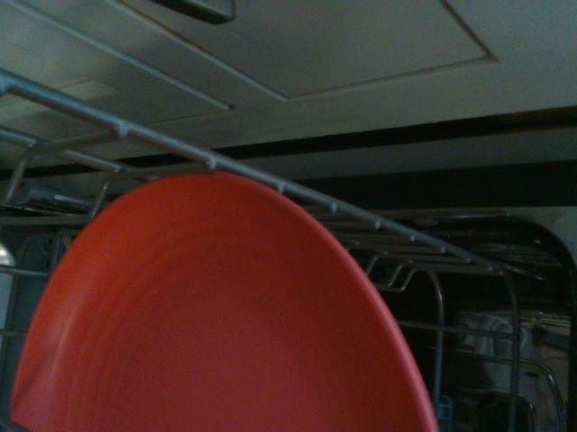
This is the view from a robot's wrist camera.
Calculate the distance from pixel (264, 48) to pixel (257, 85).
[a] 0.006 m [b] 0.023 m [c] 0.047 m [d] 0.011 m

c

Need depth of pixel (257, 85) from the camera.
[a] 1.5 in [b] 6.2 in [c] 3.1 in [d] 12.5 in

d

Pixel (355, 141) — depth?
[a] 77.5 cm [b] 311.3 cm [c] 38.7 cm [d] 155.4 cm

c

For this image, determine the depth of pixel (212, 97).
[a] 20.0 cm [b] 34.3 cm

b

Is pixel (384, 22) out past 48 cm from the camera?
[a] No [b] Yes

a

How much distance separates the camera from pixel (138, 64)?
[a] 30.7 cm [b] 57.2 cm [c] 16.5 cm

a

